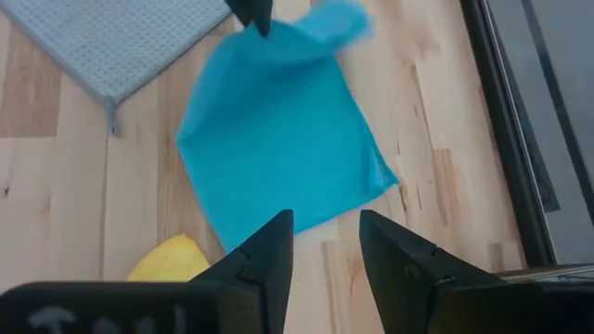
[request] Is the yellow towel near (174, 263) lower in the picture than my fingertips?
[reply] yes
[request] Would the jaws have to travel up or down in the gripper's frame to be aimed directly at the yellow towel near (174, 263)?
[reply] down
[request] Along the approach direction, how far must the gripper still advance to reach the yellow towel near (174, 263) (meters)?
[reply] 0.122 m
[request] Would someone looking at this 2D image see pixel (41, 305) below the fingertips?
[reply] yes
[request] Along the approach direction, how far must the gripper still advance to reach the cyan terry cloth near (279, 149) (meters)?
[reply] 0.206 m
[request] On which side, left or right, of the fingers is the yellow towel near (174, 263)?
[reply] left
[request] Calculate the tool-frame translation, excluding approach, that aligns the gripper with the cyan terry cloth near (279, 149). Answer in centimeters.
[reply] 3.1 cm to the left, 3.6 cm down
